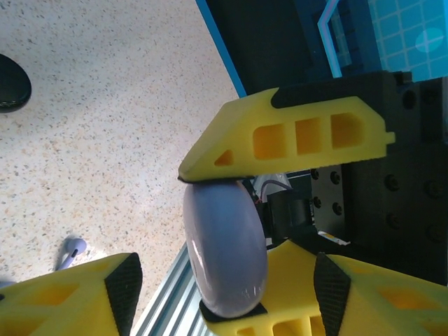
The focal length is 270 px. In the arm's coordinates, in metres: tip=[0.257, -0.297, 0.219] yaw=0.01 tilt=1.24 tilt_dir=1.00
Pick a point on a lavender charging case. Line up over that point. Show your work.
Lavender charging case: pixel (224, 259)
Spot straight below the gripper: (227, 267)
Error right in the image ≈ -0.016 m
Error up in the image ≈ 0.000 m
Image right, in the arm's axes = (cos(yaw), sin(yaw)) = (cos(0.01), sin(0.01)) = (1.000, 0.010)
Image up, in the arm's axes = (-sin(yaw), cos(yaw)) = (-0.010, 1.000)
Move = error right · image right + error up · image up = -0.016 · (1.000, 0.010) + 0.000 · (-0.010, 1.000) = (-0.016, 0.000) m
Goal = tip + move = (0.257, -0.297) + (-0.016, 0.000) = (0.241, -0.297) m
Distance to move = √((-0.016)² + 0.000²) = 0.016 m
Lined up already (within 0.02 m)? 0.016 < 0.02, so yes
